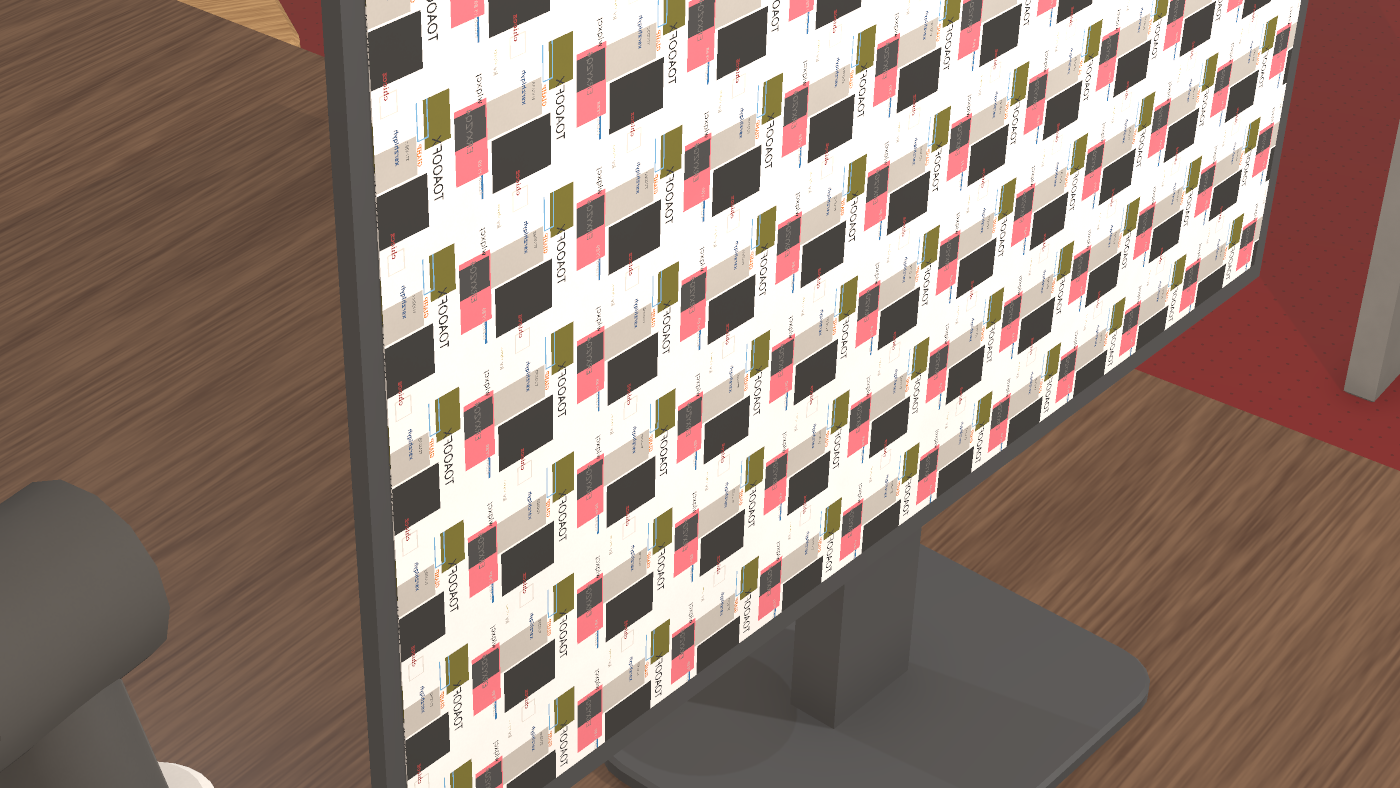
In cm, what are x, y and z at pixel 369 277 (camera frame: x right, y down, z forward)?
(-9.8, -3.4, 73.8)

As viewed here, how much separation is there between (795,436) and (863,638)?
6.58 inches

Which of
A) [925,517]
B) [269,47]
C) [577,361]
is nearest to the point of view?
[577,361]

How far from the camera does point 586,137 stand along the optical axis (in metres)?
0.791

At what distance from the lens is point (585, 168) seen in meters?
0.797

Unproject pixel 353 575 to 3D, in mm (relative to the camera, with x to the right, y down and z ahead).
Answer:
(-168, 88, 1211)

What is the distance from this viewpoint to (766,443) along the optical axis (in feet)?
3.121

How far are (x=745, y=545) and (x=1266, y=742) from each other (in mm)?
304

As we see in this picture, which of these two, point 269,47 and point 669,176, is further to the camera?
point 269,47

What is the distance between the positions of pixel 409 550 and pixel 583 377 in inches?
3.40

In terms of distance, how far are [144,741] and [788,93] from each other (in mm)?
339

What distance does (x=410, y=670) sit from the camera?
83.1 cm

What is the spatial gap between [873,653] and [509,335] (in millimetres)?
369

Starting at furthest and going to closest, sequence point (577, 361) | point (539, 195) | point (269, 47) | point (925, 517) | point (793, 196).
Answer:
point (269, 47), point (925, 517), point (793, 196), point (577, 361), point (539, 195)

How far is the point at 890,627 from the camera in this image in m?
1.118

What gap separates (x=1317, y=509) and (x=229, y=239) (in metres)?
0.641

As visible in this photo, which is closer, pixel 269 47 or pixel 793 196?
pixel 793 196

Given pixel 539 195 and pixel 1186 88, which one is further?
pixel 1186 88

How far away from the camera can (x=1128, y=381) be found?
1.370 meters

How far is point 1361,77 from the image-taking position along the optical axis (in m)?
3.339

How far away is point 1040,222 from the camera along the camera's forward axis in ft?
3.457

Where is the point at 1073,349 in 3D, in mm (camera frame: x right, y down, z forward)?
(169, -20, 1127)

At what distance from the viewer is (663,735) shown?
110.7 centimetres
